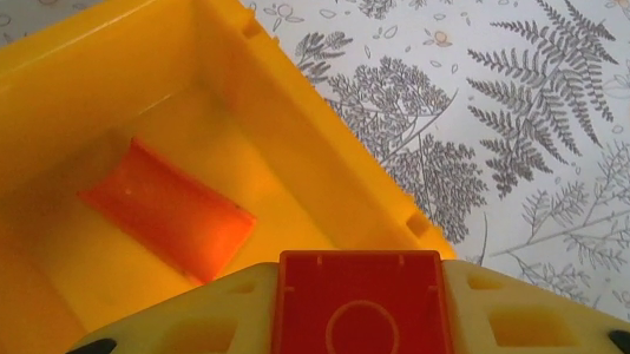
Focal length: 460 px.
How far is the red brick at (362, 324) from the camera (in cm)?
7.4
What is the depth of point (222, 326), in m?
0.069
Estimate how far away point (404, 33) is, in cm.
27.3
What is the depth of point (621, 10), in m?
0.333
